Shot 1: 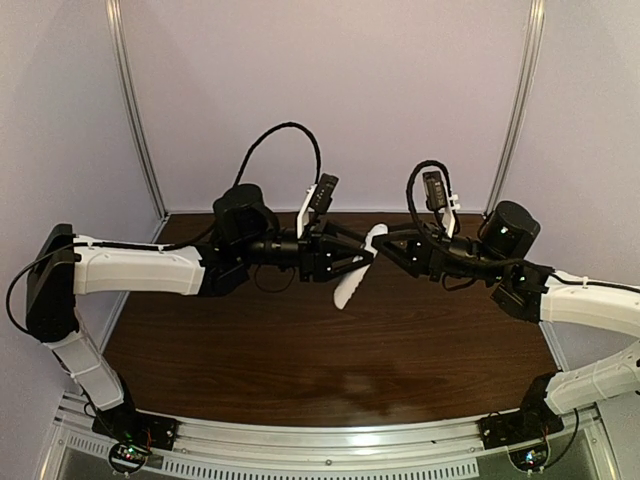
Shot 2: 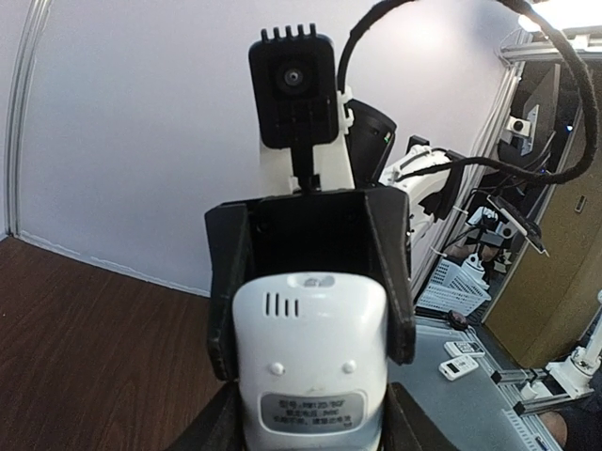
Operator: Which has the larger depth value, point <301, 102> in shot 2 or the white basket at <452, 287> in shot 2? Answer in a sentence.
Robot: For point <301, 102> in shot 2 versus the white basket at <452, 287> in shot 2, the deeper object is the white basket at <452, 287> in shot 2.
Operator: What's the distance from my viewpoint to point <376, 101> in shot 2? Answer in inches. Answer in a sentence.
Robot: The distance between the lens and point <376, 101> in shot 2 is 23.2 inches.
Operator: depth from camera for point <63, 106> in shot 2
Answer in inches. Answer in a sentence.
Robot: Relative to the camera, point <63, 106> in shot 2 sits at a depth of 19.1 inches.
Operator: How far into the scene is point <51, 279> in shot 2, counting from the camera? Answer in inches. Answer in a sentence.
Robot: Point <51, 279> in shot 2 has a depth from the camera of 18.3 inches.
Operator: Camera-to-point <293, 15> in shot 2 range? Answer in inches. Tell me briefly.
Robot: Point <293, 15> in shot 2 is at a depth of 19.7 inches.
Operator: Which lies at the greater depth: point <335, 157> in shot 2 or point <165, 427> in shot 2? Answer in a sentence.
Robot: When point <335, 157> in shot 2 and point <165, 427> in shot 2 are compared by camera distance, the farther is point <165, 427> in shot 2.
